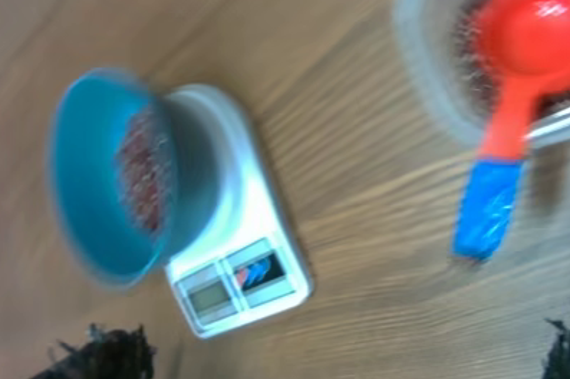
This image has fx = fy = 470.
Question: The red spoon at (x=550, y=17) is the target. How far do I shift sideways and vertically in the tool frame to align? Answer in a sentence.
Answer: It's 9.8 centimetres to the right and 5.1 centimetres up in the gripper's frame.

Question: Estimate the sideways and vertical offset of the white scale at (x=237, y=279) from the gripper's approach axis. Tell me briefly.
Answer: You'd move 10.2 centimetres to the left and 17.4 centimetres down.

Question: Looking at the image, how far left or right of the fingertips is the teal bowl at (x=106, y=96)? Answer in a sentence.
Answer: In the left-right direction, the teal bowl at (x=106, y=96) is displaced from the claw by 21.1 centimetres to the left.

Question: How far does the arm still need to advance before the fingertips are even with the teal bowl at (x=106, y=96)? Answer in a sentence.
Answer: Along the gripper's pointing direction, the teal bowl at (x=106, y=96) lies ahead of the fingertips by 31.8 centimetres.

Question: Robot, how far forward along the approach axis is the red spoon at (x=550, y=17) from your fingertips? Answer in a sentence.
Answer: Along the tool axis, the red spoon at (x=550, y=17) sits beyond the tool tip by 17.4 centimetres.

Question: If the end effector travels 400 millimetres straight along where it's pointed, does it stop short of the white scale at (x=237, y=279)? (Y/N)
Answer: N

